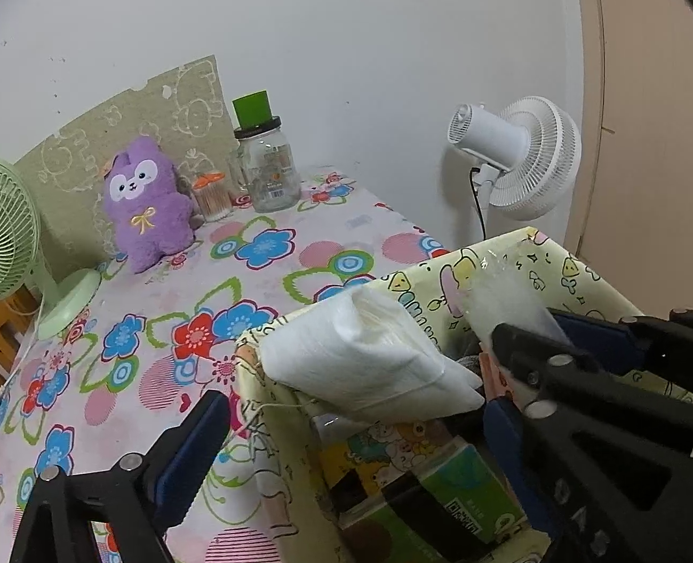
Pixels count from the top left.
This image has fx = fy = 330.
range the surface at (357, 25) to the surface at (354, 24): 0.6 centimeters
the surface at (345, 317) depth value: 12.4 centimeters
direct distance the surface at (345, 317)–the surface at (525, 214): 63.4 centimeters
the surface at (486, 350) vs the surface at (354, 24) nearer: the surface at (486, 350)
